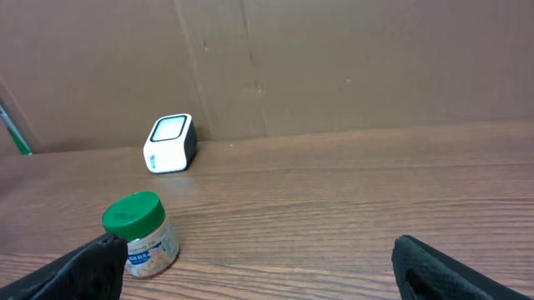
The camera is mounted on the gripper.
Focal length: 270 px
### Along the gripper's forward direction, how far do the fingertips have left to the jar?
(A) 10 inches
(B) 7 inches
B

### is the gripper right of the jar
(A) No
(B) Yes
B

